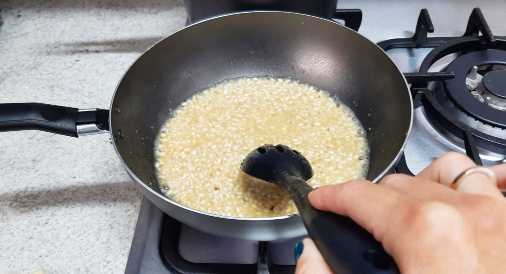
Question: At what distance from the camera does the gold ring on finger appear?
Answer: Roughly 0.264 metres

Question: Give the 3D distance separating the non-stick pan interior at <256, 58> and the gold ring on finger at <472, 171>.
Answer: Roughly 0.332 metres

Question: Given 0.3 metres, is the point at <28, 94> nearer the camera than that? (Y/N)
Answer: N

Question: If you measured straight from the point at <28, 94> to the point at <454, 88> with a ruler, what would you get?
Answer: Roughly 0.441 metres

